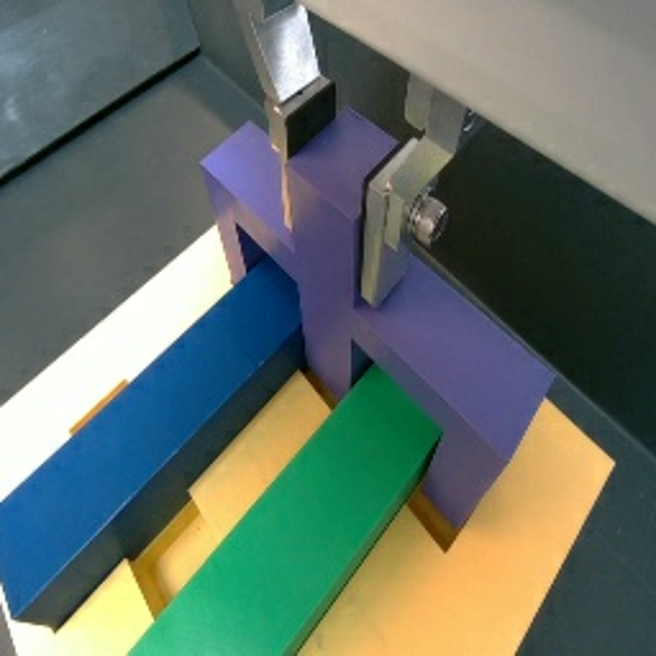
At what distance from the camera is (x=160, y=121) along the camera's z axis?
39.6 centimetres

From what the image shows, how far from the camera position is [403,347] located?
0.141 m

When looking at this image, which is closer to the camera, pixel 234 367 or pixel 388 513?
pixel 388 513

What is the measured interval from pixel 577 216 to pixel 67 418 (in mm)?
287

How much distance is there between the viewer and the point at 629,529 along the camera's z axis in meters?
0.222

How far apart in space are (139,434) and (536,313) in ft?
0.792

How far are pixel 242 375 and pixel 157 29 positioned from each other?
1.226 ft

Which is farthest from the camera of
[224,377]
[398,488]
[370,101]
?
[370,101]

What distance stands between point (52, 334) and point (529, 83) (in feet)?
1.077

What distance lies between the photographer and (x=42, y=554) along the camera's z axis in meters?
0.152

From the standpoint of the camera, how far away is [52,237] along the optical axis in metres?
0.335

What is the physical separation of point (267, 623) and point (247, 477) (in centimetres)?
5.8

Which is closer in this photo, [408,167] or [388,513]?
[408,167]

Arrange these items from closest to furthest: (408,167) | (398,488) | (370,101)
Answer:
(408,167) → (398,488) → (370,101)

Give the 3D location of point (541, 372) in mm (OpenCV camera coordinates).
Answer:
(75, 12, 135)

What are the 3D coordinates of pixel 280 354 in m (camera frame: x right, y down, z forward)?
(-0.019, 0.010, 0.191)

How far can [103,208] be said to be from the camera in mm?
347

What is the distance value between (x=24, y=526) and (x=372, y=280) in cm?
15.4

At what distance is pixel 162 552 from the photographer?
19.6 centimetres

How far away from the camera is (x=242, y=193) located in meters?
0.177

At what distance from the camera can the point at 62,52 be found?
1.254ft

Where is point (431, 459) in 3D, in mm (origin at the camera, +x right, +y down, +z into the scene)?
(49, 44, 178)
